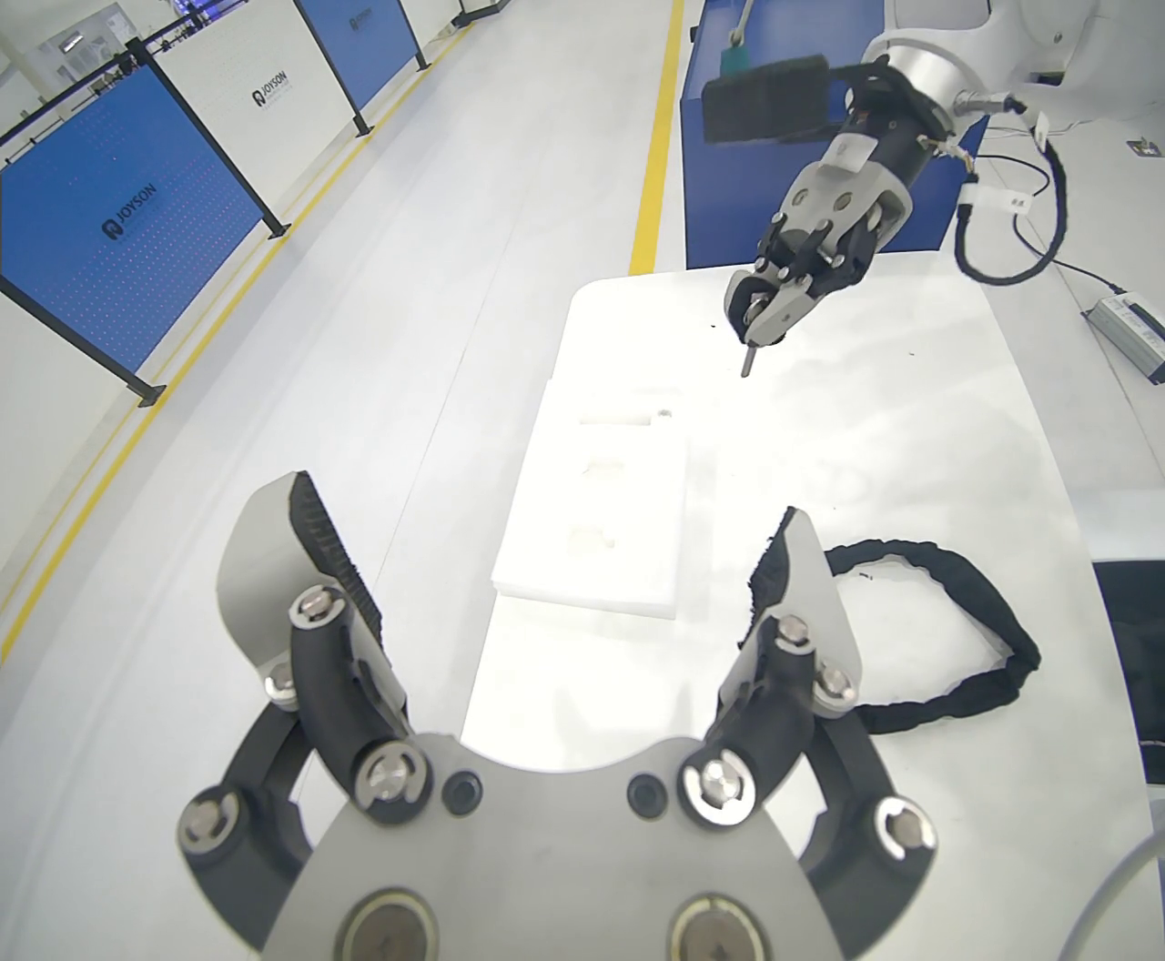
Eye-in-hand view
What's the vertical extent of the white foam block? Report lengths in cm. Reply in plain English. Its top is 3.8 cm up.
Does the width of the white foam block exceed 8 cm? yes
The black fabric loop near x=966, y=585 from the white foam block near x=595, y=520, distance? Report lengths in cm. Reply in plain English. That's roughly 35.3 cm.
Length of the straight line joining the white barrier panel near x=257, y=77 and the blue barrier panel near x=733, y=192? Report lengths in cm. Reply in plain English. That's roughly 373.6 cm.
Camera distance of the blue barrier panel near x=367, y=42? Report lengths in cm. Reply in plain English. 344.5 cm from the camera.
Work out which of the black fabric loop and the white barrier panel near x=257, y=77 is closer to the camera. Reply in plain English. The black fabric loop is in front.
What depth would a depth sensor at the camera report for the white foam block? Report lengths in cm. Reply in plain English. It's 49.5 cm away.
